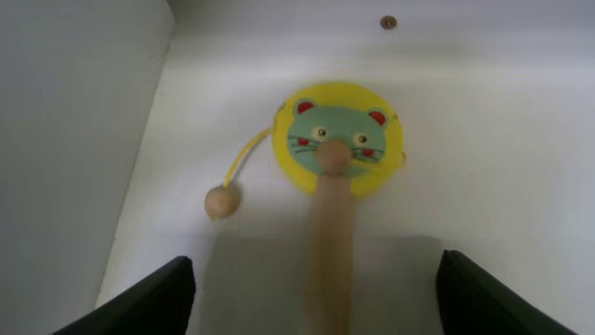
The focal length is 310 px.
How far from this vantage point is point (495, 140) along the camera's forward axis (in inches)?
4.72

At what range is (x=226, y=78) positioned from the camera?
141 mm

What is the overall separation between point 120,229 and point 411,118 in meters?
0.126

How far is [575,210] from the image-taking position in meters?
0.108

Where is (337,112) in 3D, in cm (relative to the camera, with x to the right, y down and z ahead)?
(1.6, -2.3, 11.9)

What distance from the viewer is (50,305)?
0.092 metres

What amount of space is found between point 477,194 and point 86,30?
0.151 metres

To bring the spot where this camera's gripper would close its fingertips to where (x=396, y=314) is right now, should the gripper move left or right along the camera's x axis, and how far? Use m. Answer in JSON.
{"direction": "right", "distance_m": 0.032}

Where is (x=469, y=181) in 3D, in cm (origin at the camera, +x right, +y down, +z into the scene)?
(6.6, 0.4, 11.5)

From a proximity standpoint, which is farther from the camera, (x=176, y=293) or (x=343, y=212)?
(x=343, y=212)

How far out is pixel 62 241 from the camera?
0.095m

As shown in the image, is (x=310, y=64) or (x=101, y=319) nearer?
(x=101, y=319)

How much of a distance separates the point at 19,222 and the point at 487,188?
5.91 inches

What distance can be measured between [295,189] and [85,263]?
78mm

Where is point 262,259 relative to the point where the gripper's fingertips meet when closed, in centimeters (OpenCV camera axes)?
(-1.2, -0.3, 1.3)

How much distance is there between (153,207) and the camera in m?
0.121

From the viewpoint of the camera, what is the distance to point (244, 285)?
10.7 cm

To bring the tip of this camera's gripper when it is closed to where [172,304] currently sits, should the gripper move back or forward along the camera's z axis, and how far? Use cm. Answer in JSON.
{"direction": "back", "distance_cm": 1.9}

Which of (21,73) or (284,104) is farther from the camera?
(284,104)

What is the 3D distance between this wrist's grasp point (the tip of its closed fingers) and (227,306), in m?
0.028

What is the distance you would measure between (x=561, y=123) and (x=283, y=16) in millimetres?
131

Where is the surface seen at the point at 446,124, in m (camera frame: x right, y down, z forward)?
(0.062, -0.019, 0.124)

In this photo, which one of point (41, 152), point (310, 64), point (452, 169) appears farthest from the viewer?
point (310, 64)

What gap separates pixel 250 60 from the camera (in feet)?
0.473

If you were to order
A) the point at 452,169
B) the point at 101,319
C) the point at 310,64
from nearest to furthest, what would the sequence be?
the point at 101,319
the point at 452,169
the point at 310,64

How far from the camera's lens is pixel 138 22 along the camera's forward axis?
13.2 cm

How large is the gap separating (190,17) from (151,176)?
8.8 cm
